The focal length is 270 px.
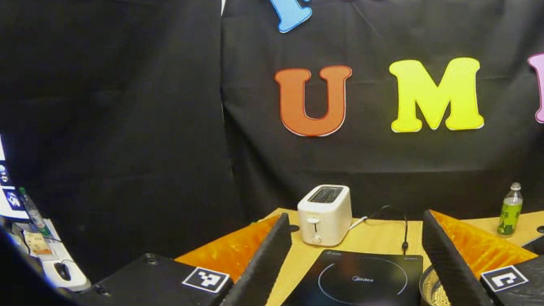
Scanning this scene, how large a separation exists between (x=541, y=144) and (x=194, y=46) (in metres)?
1.438

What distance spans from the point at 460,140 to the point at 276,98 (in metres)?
0.733

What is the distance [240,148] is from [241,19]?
660 mm

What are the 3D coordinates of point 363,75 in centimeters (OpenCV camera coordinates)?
(32.5, -32.1, 86.8)

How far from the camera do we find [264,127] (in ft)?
3.540

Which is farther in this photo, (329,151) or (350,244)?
(329,151)

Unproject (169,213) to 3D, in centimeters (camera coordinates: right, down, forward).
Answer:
(-41.3, 27.4, 94.3)

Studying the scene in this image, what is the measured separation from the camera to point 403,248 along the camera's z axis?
63.8 cm

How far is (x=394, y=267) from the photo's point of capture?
52.0 cm

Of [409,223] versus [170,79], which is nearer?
[409,223]

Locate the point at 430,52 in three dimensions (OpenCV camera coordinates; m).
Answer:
(0.544, -0.398, 0.729)

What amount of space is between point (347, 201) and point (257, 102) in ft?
1.890

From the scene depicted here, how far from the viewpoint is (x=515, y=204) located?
462mm

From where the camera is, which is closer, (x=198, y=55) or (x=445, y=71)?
(x=445, y=71)

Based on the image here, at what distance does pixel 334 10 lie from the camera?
0.875m

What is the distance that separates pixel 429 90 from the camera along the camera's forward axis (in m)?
0.760

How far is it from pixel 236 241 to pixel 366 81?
88.9cm

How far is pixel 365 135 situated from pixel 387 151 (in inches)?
4.08

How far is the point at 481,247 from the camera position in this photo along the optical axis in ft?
0.278

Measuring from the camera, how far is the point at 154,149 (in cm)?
91.0

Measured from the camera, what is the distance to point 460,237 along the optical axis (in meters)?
0.101
